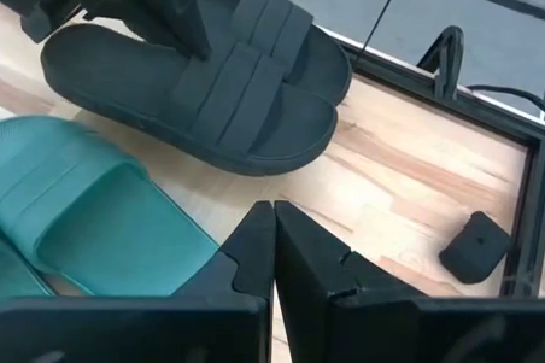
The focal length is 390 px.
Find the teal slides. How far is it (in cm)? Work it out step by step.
Position in the image: (29, 218)
Opposite edges: (27, 260), (133, 157)
Apparent span = √((133 − 27)² + (260 − 157)²) = 148 px
True span ≈ 9.5 cm
Distance from the camera = focal length × true span / apparent span = 390 × 9.5 / 148 = 25.0 cm
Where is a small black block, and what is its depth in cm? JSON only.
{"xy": [475, 244], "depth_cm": 35.1}
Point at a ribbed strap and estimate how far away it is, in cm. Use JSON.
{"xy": [240, 74], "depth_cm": 30.4}
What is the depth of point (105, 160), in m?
0.276
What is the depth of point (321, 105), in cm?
32.1
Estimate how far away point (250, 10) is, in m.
0.342
